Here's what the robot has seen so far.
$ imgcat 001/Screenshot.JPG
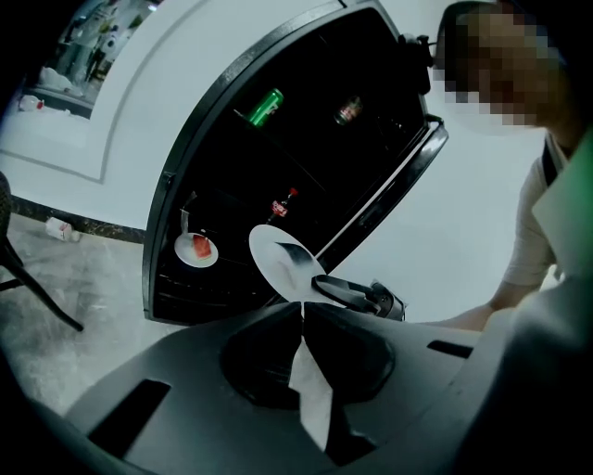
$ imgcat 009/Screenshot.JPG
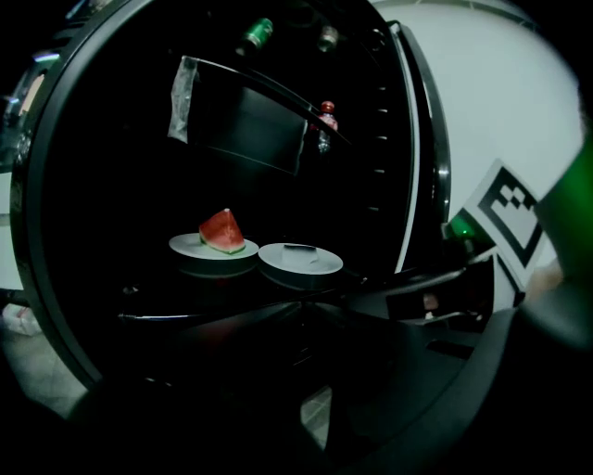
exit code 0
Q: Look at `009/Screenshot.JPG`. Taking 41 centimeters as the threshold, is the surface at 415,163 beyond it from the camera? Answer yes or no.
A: No.
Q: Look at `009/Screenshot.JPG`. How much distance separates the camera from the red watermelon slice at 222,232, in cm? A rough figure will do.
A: 20
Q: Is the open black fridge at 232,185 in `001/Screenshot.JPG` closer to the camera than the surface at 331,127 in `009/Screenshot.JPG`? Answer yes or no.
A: No.
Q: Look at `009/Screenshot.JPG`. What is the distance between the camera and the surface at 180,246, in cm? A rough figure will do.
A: 16
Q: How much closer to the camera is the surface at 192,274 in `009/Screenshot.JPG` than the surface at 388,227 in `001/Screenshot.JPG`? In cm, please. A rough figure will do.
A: 16
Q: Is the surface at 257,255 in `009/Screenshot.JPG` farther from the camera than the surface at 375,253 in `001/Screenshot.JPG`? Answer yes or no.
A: No.
